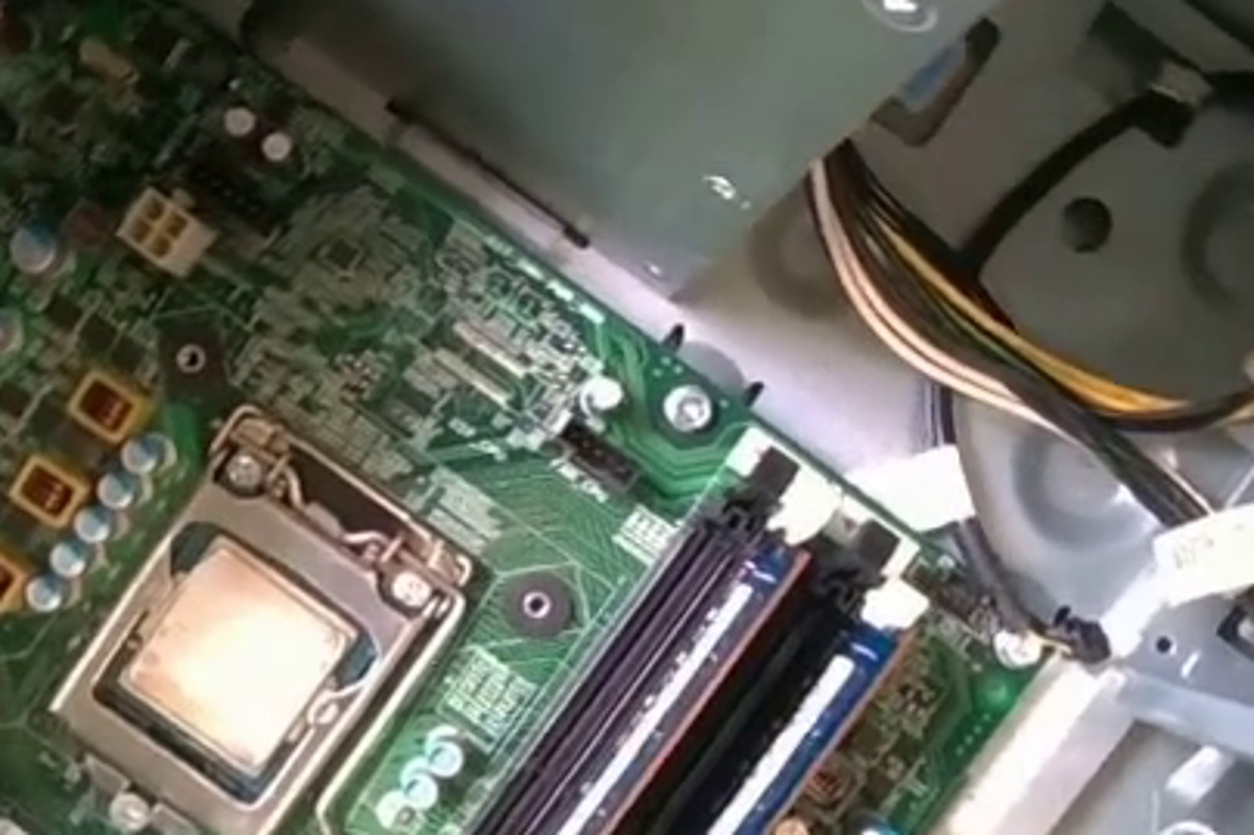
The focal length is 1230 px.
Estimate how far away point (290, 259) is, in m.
0.215
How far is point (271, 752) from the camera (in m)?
0.216
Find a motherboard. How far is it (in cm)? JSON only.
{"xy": [175, 566], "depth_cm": 21.5}
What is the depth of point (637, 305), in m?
0.223
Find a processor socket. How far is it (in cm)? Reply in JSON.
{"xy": [243, 675], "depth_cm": 21.5}
